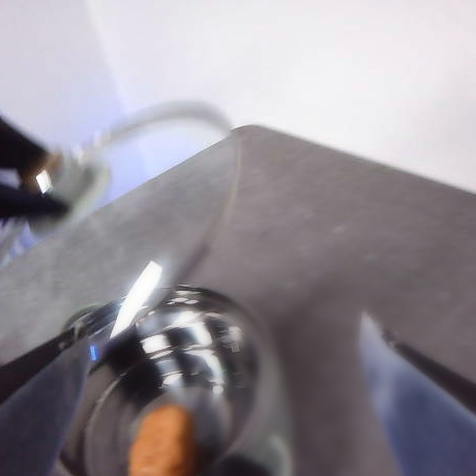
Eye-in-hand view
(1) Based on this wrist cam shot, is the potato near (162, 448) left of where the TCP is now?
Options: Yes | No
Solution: Yes
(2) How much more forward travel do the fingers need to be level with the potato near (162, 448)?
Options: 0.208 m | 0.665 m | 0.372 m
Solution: 0.208 m
